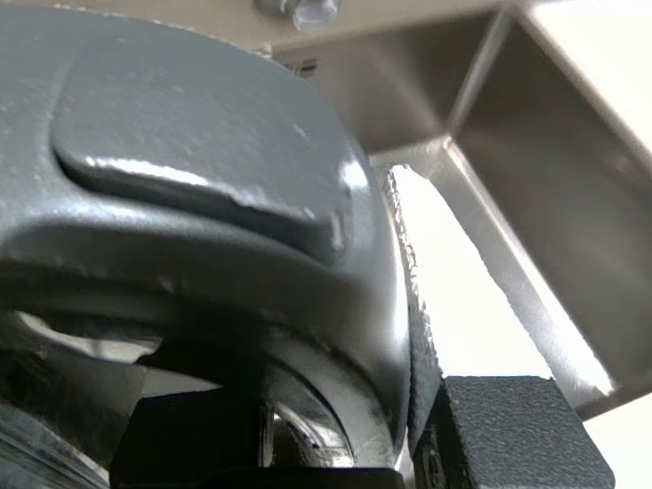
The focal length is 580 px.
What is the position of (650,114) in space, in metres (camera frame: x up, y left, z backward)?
(0.119, -0.293, -0.543)

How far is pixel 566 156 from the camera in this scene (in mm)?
588

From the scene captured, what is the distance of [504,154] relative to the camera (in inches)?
26.14

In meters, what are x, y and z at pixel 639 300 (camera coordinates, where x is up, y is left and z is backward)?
(-0.051, -0.290, -0.564)

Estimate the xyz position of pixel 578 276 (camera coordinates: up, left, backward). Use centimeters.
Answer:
(-3.2, -26.2, -62.7)

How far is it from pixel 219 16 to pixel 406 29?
18.4 centimetres

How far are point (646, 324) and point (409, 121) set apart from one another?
32.1 cm

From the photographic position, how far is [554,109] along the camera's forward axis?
1.917 feet

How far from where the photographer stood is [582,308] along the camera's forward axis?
637 millimetres

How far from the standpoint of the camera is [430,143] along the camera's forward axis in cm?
74.4

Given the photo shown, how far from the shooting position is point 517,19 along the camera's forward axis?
0.59 metres

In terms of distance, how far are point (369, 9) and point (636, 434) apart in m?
0.43

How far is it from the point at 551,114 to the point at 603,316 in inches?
8.35

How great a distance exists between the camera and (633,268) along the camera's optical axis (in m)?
0.56

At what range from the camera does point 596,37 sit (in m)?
0.59

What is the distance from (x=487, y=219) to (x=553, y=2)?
245 millimetres

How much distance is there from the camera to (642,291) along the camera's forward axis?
0.56m

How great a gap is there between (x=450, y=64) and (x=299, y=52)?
186mm
